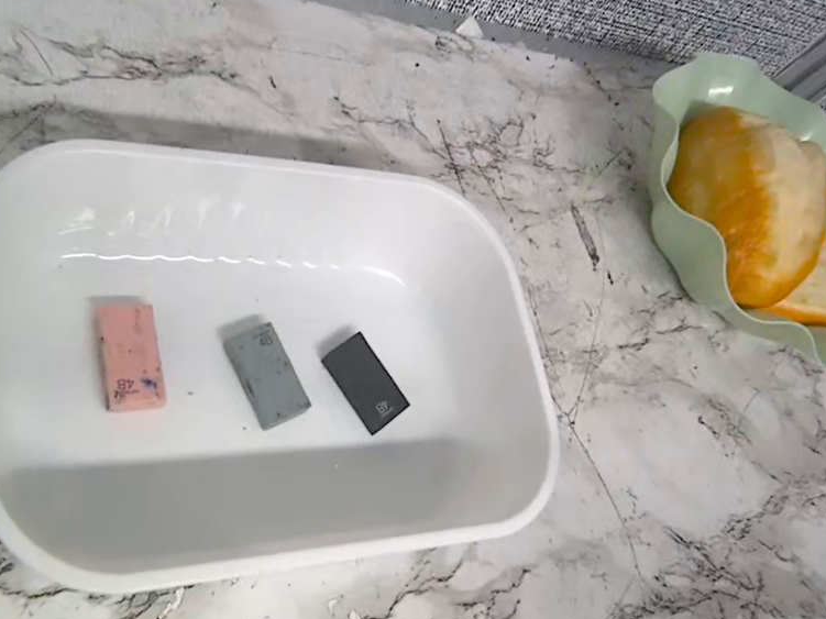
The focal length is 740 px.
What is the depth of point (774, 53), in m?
0.658
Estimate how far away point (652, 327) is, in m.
0.477
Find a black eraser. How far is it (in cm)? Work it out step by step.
Position in the image: (355, 368)
Edges: (339, 344), (390, 420)
Size in the image = √((390 - 339)² + (420 - 344)²) = 92 px
Real size ≈ 4.2 cm
Depth = focal length × real size / size in the image = 740 × 4.2 / 92 = 33.8 cm
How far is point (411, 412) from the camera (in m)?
0.374
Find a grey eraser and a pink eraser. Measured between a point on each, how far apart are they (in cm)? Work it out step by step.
Grey eraser: at (267, 377), depth ≈ 33.9 cm
Pink eraser: at (121, 318), depth ≈ 32.0 cm
Offset across the image ≈ 6.7 cm
Depth offset = 33.9 - 32.0 = 1.9 cm
Straight-line distance = √(offset across the image² + depth offset²) = √(6.7² + 1.9²) = 7.0 cm
